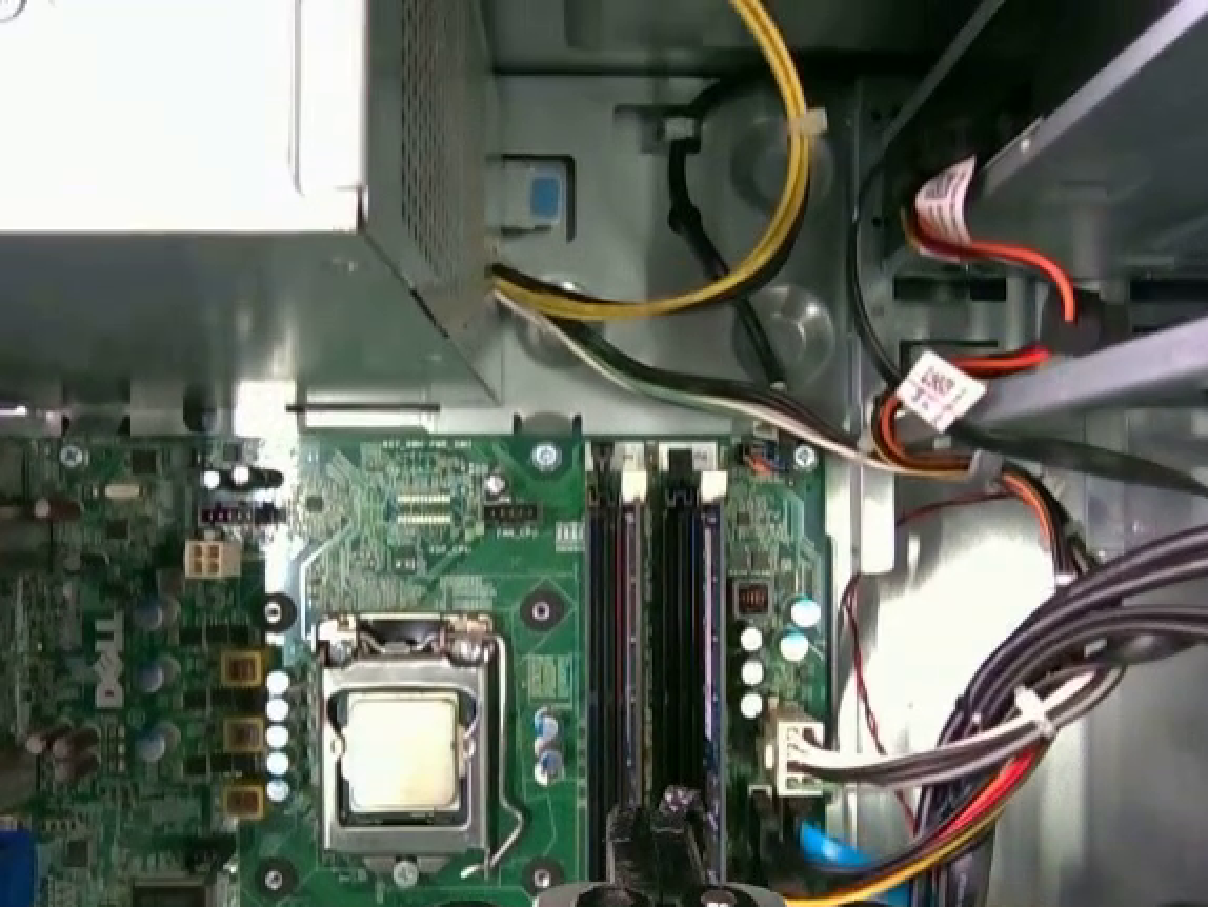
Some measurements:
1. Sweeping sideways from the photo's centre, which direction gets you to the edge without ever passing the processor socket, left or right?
right
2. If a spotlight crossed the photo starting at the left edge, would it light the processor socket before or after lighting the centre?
before
